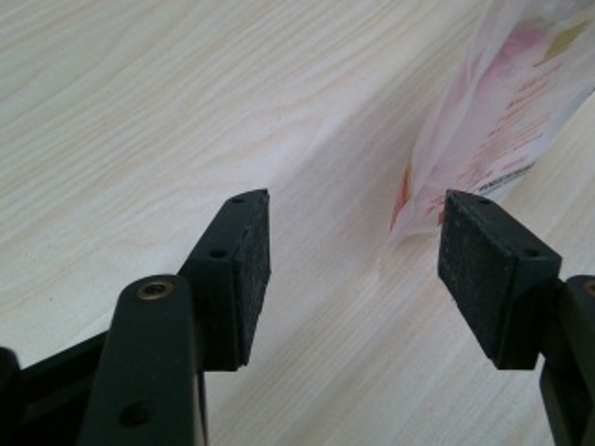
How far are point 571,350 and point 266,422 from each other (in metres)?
0.125

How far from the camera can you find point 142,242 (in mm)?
196

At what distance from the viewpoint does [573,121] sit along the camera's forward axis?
0.729 feet

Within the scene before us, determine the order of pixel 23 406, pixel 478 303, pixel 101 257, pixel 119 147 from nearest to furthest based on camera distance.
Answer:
pixel 23 406 < pixel 478 303 < pixel 101 257 < pixel 119 147

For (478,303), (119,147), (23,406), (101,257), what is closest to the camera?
(23,406)

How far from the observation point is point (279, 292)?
0.603 ft

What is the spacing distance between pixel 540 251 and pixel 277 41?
8.63 inches

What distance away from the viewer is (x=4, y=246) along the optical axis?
196mm

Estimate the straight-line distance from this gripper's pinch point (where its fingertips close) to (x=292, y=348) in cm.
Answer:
9.0

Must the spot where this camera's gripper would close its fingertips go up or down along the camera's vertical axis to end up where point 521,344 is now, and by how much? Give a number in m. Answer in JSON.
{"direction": "down", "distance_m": 0.030}

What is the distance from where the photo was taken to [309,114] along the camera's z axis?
22.6cm

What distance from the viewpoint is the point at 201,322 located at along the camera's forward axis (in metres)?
0.082

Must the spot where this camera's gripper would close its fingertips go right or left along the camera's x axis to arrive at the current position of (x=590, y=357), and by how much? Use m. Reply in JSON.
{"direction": "right", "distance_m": 0.032}

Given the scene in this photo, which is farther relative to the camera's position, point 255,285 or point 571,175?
point 571,175

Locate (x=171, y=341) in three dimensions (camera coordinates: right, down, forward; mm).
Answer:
(-19, 18, 63)

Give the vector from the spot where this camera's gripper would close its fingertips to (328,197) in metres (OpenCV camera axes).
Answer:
(0.002, -0.008, 0.097)

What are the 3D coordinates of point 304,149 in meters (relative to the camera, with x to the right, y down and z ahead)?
(0.004, -0.039, 0.216)

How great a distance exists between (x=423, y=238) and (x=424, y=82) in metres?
0.102

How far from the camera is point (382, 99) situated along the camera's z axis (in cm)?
23.0

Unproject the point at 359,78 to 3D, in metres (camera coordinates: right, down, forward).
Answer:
(0.037, -0.086, 0.237)

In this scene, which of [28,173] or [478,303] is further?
[28,173]

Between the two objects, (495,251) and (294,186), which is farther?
(294,186)

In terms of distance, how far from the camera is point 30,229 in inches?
7.85

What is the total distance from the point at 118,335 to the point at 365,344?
127 millimetres

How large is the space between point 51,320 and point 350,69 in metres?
0.201

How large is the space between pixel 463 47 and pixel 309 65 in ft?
0.329

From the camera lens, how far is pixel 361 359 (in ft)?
0.559
